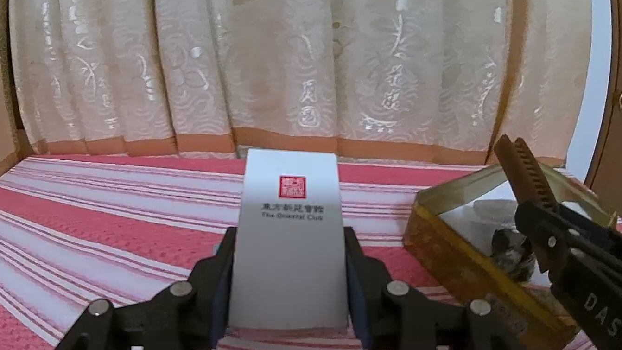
The 3D distance between the golden tin tray @ (x=445, y=244) and the brown comb @ (x=525, y=171) comes to 9.5 cm.
As the crow flies, the cream curtain @ (x=250, y=8) to the striped cloth @ (x=65, y=240) is 36.2 cm.
The real-world width of the white box @ (x=290, y=240) is close to 4.0 cm.
